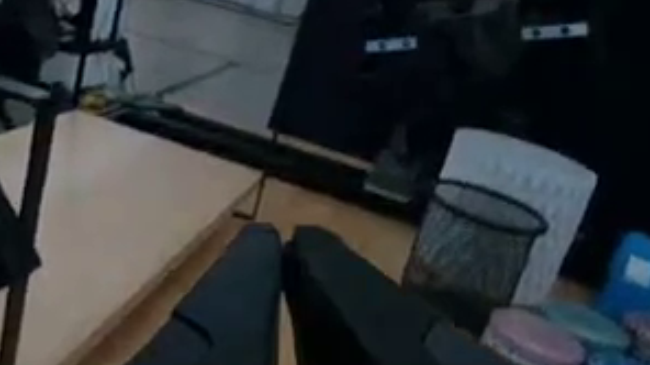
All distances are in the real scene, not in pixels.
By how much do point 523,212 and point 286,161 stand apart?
30.0cm

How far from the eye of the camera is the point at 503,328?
51.3 centimetres

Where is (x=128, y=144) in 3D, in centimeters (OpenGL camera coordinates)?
(-18.0, 3.5, -63.2)

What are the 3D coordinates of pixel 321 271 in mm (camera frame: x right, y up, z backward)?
(-1, -11, -89)

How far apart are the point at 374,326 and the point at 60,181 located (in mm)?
487

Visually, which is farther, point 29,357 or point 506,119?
point 506,119

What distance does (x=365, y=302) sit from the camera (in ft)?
0.264

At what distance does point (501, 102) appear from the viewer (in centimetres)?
72.7

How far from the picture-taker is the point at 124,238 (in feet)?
1.540

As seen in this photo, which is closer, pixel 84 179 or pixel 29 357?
pixel 29 357

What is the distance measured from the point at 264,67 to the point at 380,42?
11.560 feet

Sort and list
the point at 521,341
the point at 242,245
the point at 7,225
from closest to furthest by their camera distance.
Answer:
the point at 242,245 → the point at 7,225 → the point at 521,341

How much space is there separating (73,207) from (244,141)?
358mm

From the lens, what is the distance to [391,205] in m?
0.781

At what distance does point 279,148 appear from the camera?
84.5cm

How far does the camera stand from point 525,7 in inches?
24.21

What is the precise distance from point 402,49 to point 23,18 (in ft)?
7.443

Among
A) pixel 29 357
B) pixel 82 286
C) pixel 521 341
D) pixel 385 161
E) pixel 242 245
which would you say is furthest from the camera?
pixel 385 161

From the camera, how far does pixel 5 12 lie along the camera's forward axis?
8.102 feet

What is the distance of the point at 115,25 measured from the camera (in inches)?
139.51

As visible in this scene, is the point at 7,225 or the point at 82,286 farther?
the point at 82,286

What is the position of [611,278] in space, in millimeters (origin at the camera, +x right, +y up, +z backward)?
(241, -80, -659)

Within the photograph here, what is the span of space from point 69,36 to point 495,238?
314.7 centimetres
